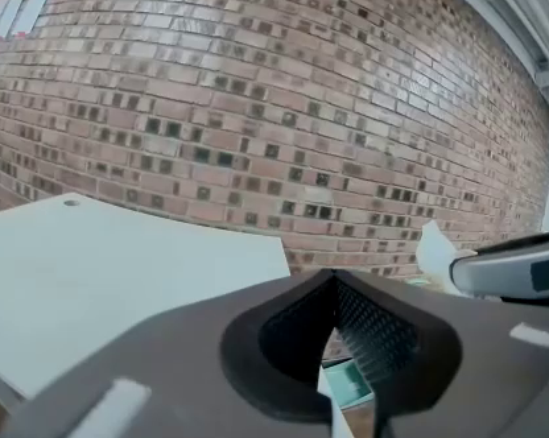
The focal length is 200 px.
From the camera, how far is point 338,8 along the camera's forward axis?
0.466m

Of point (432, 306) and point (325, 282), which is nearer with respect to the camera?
point (432, 306)

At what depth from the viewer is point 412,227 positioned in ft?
2.518

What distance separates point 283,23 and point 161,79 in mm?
458

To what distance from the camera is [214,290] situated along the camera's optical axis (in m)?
0.402

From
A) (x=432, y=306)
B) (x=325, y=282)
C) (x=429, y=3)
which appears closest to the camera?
(x=432, y=306)

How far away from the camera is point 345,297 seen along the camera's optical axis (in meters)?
0.099

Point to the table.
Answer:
(67, 277)

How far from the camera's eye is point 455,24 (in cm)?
44.3

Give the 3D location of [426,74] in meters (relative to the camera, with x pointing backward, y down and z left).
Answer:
(-0.553, -0.633, -0.656)

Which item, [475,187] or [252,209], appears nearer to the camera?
[252,209]

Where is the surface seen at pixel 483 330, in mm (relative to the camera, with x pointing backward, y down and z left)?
(-39, 41, -61)

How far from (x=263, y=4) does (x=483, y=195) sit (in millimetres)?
1517

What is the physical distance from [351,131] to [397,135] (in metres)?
0.216

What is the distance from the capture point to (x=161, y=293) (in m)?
0.361

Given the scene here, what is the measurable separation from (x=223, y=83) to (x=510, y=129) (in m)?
1.785

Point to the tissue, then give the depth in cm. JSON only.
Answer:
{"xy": [434, 251], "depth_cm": 12.9}

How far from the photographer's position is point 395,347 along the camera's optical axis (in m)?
0.063

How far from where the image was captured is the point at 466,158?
2.267 ft
